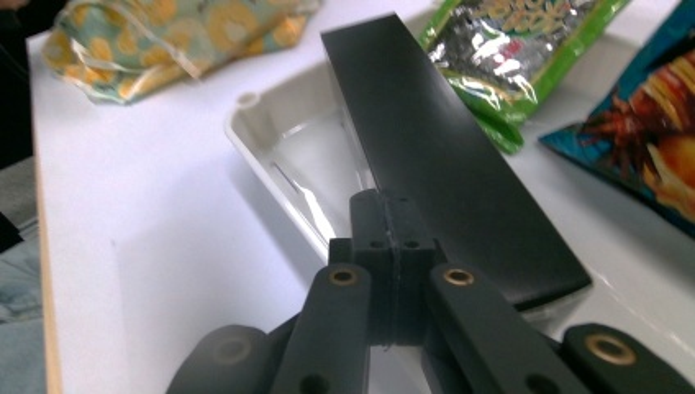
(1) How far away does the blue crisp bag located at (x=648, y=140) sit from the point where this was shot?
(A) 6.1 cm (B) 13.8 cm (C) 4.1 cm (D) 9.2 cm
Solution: (B)
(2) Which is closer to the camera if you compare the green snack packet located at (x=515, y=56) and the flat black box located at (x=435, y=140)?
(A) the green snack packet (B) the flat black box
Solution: (B)
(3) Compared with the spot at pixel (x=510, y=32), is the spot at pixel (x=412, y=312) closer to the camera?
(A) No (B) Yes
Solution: (B)
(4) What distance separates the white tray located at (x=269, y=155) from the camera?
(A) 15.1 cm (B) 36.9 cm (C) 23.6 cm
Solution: (C)
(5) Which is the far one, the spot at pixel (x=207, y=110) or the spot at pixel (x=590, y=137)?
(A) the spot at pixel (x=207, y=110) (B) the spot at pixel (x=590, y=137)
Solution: (A)
